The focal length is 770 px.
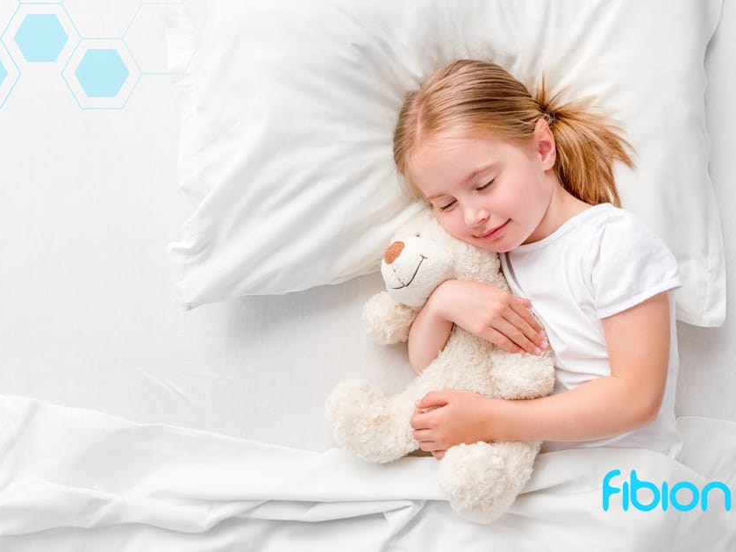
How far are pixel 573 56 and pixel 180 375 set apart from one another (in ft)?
2.29

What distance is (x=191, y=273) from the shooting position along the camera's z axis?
1032 millimetres

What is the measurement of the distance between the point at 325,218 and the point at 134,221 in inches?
12.5

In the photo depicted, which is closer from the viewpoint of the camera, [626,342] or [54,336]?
[626,342]

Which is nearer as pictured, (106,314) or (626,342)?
(626,342)

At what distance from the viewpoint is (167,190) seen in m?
1.15

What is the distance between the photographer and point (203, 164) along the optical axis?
102 cm

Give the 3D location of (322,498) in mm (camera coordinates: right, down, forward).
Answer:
(-60, 289, 1001)

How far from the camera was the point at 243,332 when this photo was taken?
3.59 ft

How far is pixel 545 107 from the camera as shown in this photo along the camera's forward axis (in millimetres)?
1037

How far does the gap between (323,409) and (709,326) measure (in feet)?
1.73

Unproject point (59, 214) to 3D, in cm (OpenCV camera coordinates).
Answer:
(-47, -9, 115)

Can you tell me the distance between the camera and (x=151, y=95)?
1.19 m

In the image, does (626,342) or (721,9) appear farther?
(721,9)

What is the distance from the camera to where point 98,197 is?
1150mm

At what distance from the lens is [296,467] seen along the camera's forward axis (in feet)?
3.39

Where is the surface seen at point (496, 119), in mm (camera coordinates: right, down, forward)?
(156, -191, 944)

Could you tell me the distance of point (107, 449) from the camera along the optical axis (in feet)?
3.45

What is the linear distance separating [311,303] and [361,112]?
0.91 feet

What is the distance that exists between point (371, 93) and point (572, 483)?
0.57 metres

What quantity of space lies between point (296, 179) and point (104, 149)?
353 mm
